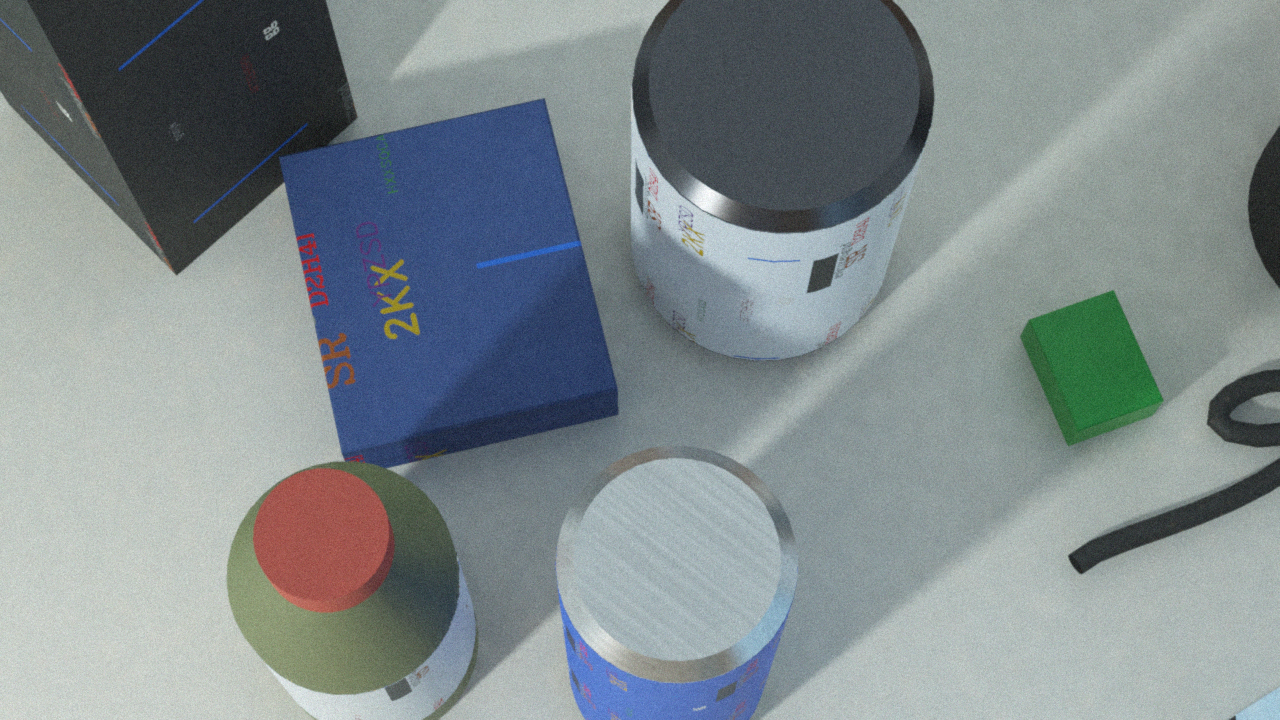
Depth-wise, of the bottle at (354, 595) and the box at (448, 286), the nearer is the bottle.
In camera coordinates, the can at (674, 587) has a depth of 19.8 inches.
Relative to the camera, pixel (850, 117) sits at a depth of 22.2 inches.
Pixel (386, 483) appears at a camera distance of 21.6 inches.
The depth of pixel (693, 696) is 20.5 inches.
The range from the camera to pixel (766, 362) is 26.0 inches.
